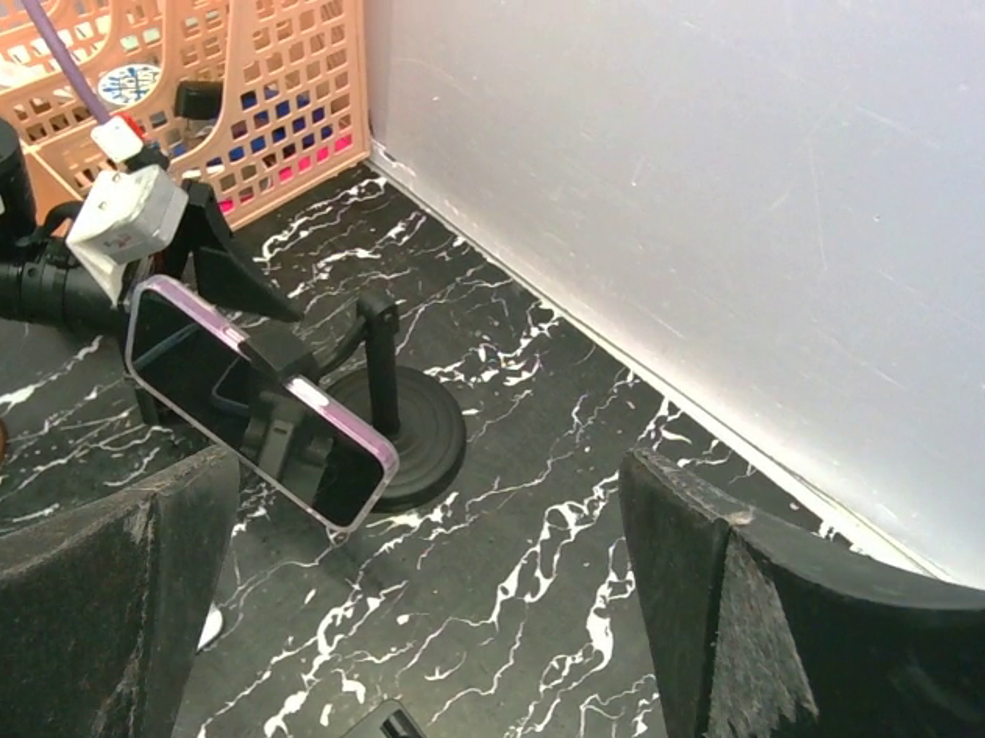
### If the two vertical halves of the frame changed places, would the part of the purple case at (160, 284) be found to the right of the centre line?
yes

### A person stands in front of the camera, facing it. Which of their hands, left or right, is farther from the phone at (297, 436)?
left

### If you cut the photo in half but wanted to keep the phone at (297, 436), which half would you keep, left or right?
left

